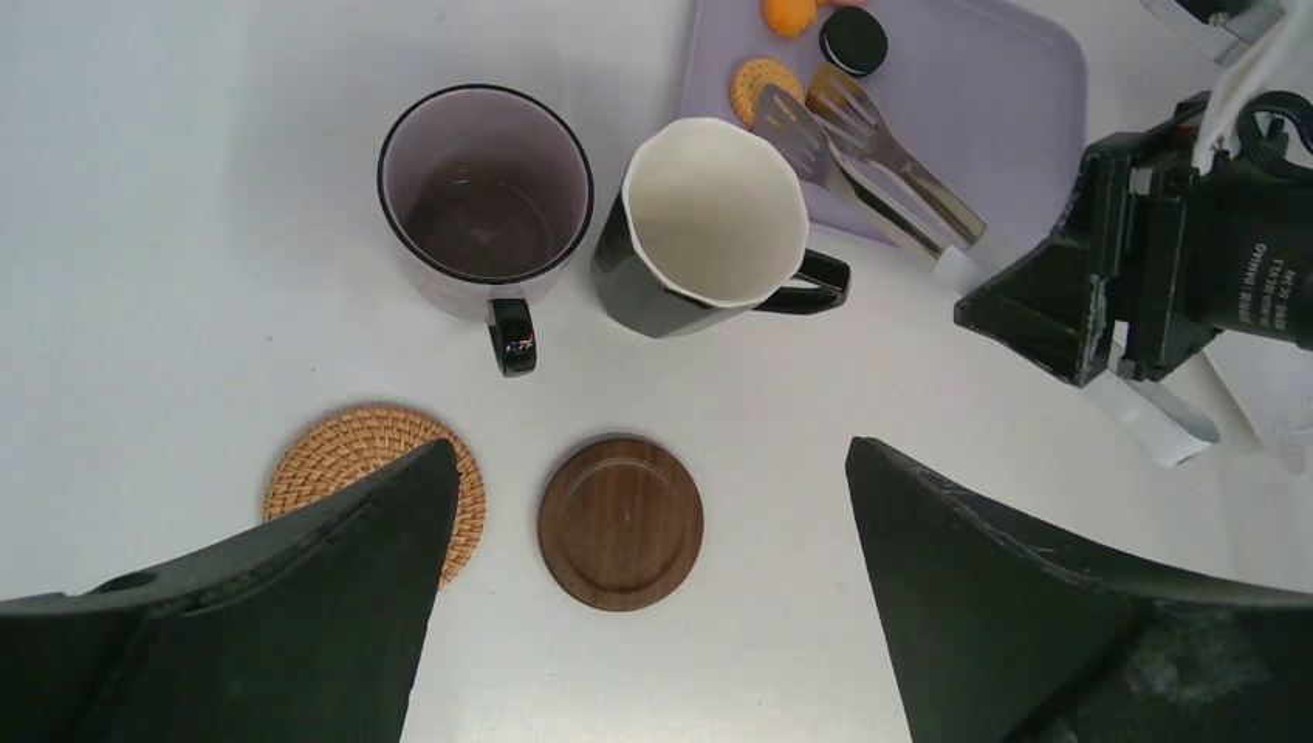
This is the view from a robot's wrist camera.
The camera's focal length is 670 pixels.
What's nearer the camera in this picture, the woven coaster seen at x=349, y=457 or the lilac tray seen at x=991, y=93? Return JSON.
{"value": "woven coaster"}

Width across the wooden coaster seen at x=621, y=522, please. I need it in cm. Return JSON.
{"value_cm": 9.0}

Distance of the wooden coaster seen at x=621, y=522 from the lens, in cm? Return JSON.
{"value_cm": 35.3}

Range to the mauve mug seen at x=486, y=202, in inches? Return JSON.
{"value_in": 14.0}

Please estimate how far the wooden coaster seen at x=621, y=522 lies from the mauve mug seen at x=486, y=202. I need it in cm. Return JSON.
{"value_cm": 18.6}

